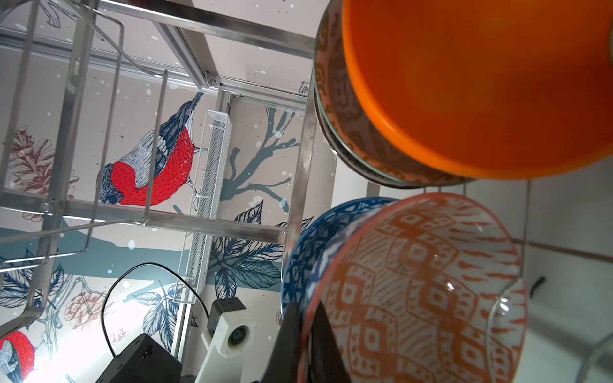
[request] Give me the depth of the point at <183, 220>. Answer in cm. Answer in JSON.
[reply] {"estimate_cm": 17.1}
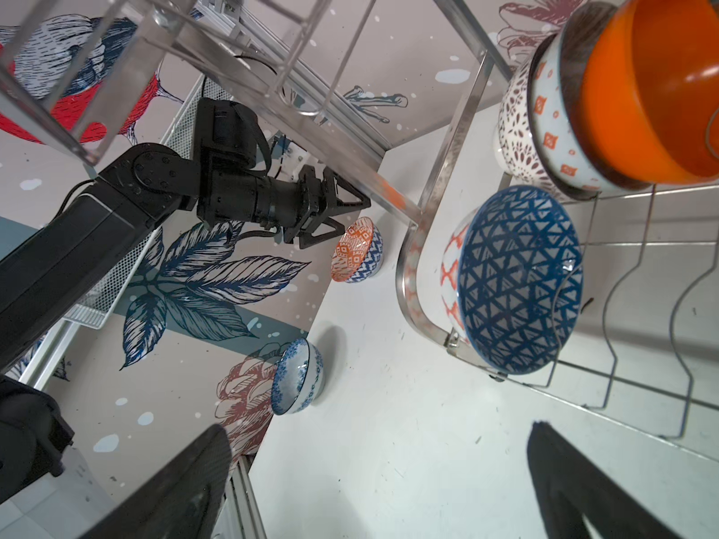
[request] Give me the depth of the point at <110, 227>. Answer in cm. Answer in JSON.
[reply] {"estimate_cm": 29.1}
